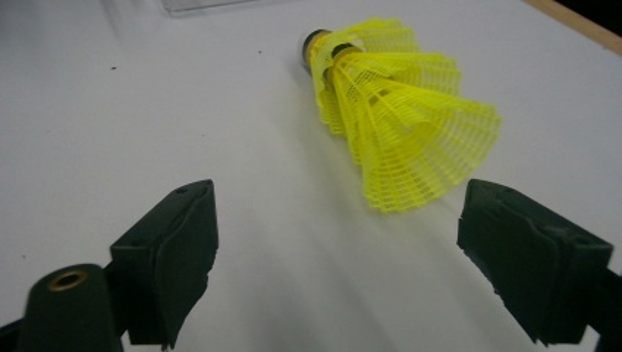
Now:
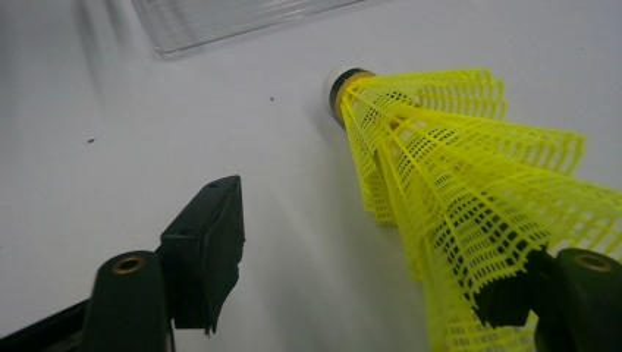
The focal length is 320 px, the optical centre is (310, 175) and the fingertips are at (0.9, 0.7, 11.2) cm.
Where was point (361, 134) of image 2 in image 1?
[322, 73]
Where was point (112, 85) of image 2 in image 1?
[128, 31]
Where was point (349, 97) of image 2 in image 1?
[315, 49]
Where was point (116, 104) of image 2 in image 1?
[132, 45]
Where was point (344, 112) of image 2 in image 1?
[311, 61]
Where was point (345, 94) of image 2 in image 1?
[313, 48]
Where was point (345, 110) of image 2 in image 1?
[312, 60]
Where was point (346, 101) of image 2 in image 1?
[313, 53]
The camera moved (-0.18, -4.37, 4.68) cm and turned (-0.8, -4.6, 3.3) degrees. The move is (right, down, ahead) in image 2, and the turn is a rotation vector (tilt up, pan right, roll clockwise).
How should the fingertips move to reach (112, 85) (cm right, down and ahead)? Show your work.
Match in image 1: (128, 31)
Lens distortion: small
Corrected for the turn = (128, 31) rotated by (0.8, 4.6, -3.3) degrees = (152, 41)
Shift in y = 41 - 85 = -44 px
Pixels from centre = 41 - 175 = -134 px
Depth = (focal length × move down - pixels from centre × move ahead) / shift = (320 × (-4.37) - (-134) × 4.68) / (-44) = (-1398.4 - (-627.12)) / (-44) = -771.28 / (-44) = 17.5 cm
Right of the camera = (x - centre x) × depth / focal length = (112 - 310) × 17.5 / 320 = -10.8 cm
Down from the camera = (y - centre y) × depth / focal length = (85 - 175) × 17.5 / 320 = -4.9 cm
Offset = (right, down, depth) - fingertips = (-10.8, -4.9, 17.5) - (0.9, 0.7, 11.2) = (-11.7, -5.6, 6.3) cm
Would closing now pinch that exact spot? no
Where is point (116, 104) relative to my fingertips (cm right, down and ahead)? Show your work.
Match in image 1: (132, 45)
Lens distortion: small
Corrected for the turn = (132, 45) rotated by (0.8, 4.6, -3.3) degrees = (156, 55)
Shift in y = 55 - 104 = -49 px
Pixels from centre = 55 - 175 = -120 px
Depth = (focal length × move down - pixels from centre × move ahead) / shift = (320 × (-4.37) - (-120) × 4.68) / (-49) = (-1398.4 - (-561.6)) / (-49) = -836.8 / (-49) = 17.1 cm
Right of the camera = (x - centre x) × depth / focal length = (116 - 310) × 17.1 / 320 = -10.4 cm
Down from the camera = (y - centre y) × depth / focal length = (104 - 175) × 17.1 / 320 = -3.8 cm
Offset = (right, down, depth) - fingertips = (-10.4, -3.8, 17.1) - (0.9, 0.7, 11.2) = (-11.3, -4.5, 5.9) cm
Would closing now pinch that exact spot? no
